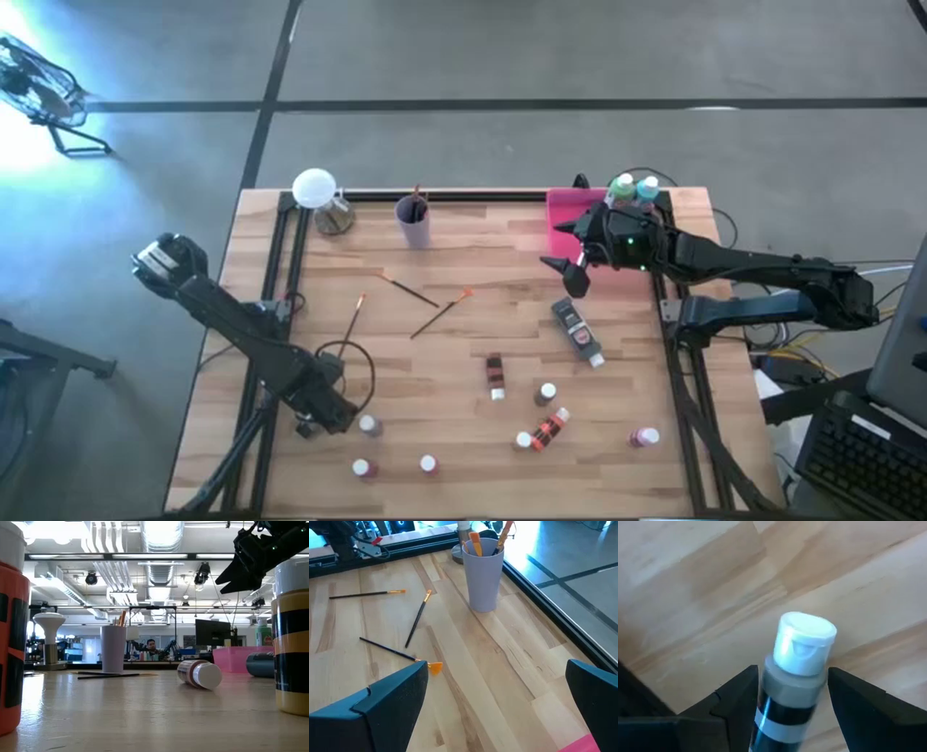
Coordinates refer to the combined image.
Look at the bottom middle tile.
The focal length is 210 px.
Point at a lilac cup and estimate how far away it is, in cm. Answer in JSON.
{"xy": [483, 575], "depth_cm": 37.6}
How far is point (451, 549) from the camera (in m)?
0.646
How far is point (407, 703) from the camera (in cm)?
8.3
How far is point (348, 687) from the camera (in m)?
0.328
